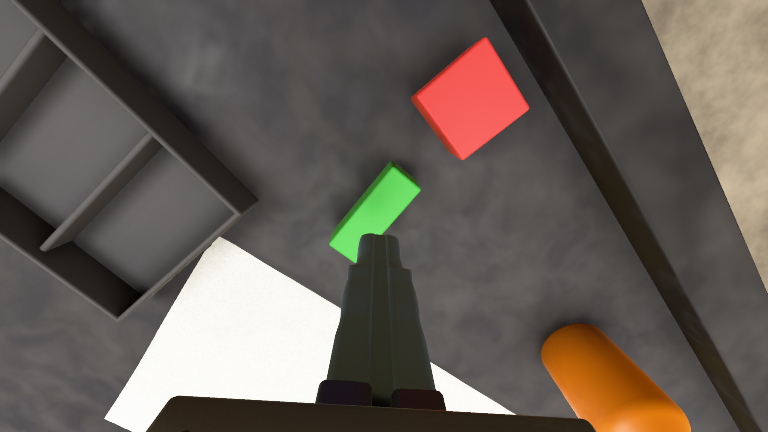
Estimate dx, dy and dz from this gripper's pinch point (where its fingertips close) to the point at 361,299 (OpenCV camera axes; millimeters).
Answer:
(-5, 11, -63)

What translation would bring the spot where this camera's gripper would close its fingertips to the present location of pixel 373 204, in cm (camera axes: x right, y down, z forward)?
(-0.4, -2.6, 3.6)

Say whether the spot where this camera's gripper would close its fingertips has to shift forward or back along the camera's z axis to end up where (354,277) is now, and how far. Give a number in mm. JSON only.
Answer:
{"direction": "back", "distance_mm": 49}

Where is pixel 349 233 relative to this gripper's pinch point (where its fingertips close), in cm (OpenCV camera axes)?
(-2.2, -0.5, 4.3)

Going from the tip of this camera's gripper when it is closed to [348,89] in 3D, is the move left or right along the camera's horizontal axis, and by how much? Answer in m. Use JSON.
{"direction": "left", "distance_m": 0.022}

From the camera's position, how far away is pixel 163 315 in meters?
0.264

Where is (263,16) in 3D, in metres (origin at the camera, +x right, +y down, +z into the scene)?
(-0.077, -0.128, 0.189)

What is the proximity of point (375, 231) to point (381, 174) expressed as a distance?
0.136ft

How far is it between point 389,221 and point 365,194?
0.090 feet

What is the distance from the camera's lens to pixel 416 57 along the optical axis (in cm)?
19.8

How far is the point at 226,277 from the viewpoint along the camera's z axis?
251 mm

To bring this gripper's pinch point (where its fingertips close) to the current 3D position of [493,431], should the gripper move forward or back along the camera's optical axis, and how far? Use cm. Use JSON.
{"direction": "back", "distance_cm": 11.3}

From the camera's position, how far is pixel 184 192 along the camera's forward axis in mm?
220

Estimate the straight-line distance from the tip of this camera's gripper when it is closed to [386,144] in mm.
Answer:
86

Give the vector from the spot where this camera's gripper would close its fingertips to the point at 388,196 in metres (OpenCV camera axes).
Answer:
(0.006, -0.031, 0.034)

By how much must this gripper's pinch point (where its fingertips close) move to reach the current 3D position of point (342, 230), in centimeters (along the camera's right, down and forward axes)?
(-2.6, -0.8, 4.2)

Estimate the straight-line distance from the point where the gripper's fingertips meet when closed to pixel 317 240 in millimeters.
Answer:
91

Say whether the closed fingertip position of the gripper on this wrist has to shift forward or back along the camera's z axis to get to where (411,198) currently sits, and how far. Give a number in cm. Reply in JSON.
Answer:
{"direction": "forward", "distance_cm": 3.5}

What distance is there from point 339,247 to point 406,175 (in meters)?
0.071

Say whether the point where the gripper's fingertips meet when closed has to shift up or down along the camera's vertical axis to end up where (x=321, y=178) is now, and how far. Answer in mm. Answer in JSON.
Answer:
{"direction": "up", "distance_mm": 47}
